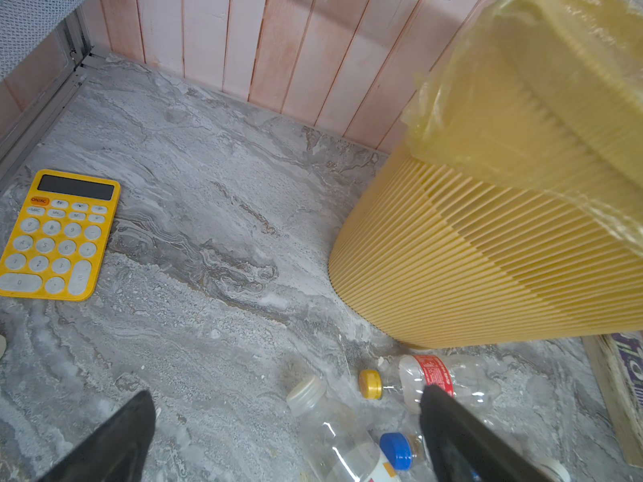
Q1. In a straight line, is the yellow calculator within 200 mm of where the gripper's fingertips are?
1: No
2: Yes
A1. 1: No

Q2. If the yellow calculator were pushed to the yellow lattice bin @ (x=510, y=233), would it move closer to the viewer or farther from the viewer?
1: farther
2: closer
A2. 2: closer

Q3. Pretend the robot grabs the yellow lattice bin @ (x=510, y=233) and brings it to the yellow calculator. Does the gripper carry it left or right in the frame?
1: left
2: right
A3. 1: left

Q4. Gripper should approach the yellow lattice bin @ (x=510, y=233). Up or down in the image?
1: up
2: down
A4. 1: up

